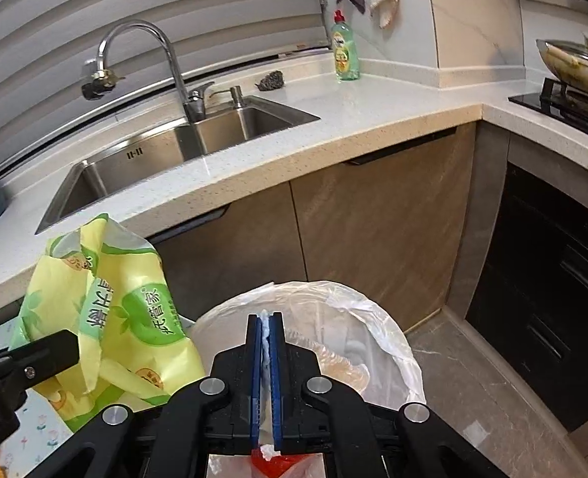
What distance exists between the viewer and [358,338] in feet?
1.111

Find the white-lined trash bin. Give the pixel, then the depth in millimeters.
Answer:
(394, 338), 280 millimeters

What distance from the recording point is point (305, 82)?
0.905 m

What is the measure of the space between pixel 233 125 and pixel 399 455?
2.841 ft

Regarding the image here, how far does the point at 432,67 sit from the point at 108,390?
882 millimetres

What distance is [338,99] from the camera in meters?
0.665

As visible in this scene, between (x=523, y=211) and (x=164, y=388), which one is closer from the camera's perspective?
(x=164, y=388)

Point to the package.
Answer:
(112, 302)

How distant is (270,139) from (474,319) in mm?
887

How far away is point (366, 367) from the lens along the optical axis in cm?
33.7

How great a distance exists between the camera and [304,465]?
332 mm

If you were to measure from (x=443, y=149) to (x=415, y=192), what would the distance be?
0.119 m

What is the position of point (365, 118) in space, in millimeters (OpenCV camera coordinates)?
(135, -222, 538)

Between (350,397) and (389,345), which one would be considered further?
(389,345)

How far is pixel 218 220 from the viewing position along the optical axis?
18.33 inches

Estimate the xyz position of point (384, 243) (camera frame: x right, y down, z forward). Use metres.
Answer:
(0.202, 0.008, 0.676)

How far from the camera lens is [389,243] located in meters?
0.686

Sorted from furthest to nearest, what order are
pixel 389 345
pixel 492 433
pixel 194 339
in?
pixel 492 433
pixel 194 339
pixel 389 345

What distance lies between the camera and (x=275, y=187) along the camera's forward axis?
48.2 centimetres
